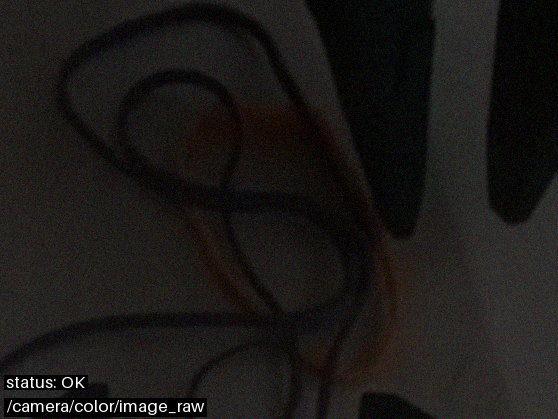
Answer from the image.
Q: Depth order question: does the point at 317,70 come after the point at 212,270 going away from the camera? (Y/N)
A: Y.
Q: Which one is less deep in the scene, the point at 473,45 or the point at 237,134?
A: point at 237,134
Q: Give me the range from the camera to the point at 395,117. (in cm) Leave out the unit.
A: 18.1
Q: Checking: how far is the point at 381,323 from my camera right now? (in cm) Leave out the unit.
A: 20.3
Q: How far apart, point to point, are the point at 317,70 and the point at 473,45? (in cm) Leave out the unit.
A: 5.0
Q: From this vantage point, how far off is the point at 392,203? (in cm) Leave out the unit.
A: 19.4
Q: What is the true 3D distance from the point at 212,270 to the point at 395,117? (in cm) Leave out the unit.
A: 4.9
